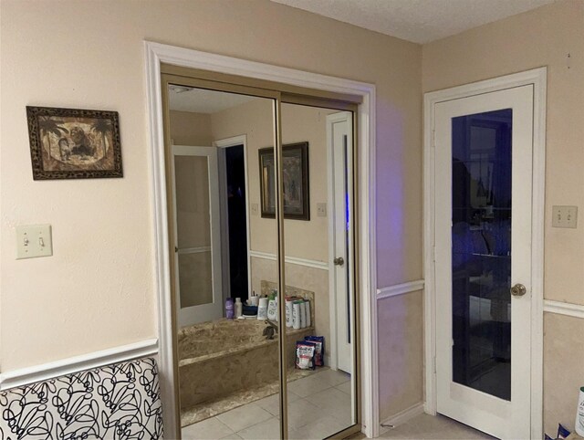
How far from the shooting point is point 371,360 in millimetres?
2725

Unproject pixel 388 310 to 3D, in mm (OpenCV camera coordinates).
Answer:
(595, 562, 2812)

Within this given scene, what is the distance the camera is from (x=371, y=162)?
2.66 m

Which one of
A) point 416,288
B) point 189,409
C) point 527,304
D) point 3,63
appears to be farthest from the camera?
point 416,288

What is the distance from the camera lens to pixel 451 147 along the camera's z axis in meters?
2.80

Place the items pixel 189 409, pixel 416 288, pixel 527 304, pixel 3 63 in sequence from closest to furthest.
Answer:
pixel 3 63, pixel 189 409, pixel 527 304, pixel 416 288

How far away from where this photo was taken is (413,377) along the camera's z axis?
9.82 feet

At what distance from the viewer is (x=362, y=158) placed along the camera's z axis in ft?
8.75

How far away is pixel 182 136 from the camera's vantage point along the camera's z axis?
204 centimetres

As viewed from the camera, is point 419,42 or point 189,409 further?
point 419,42

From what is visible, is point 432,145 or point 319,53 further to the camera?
point 432,145

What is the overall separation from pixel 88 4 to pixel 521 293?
249 centimetres

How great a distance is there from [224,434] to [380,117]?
1.93 metres

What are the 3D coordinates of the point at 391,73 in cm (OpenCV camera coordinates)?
(60, -89, 275)

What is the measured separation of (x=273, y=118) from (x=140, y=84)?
72 cm

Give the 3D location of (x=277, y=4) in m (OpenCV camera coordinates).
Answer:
(-0.07, -1.05, 2.22)

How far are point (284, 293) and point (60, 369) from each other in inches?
43.0

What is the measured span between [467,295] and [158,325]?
187cm

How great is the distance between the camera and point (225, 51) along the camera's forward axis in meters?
2.06

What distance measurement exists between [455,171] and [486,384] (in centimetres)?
130

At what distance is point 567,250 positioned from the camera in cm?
233

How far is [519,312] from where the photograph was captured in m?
2.53

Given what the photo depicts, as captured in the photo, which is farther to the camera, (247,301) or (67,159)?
(247,301)
